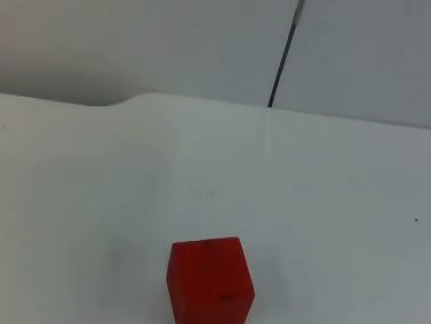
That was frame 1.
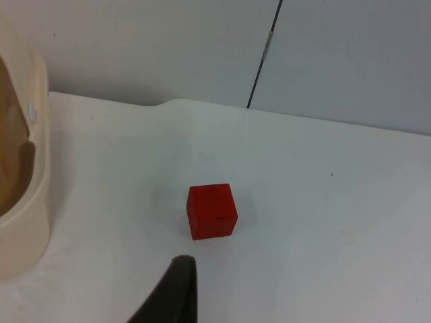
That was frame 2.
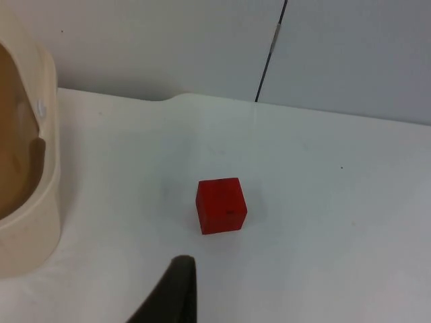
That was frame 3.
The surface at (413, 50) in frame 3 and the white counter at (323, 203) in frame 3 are 23.7 cm apart.
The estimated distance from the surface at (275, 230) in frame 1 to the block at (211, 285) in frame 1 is 11.8 cm.
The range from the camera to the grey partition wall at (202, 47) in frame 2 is 56.6 cm.
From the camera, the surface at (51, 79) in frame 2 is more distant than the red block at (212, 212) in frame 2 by 15.4 cm.
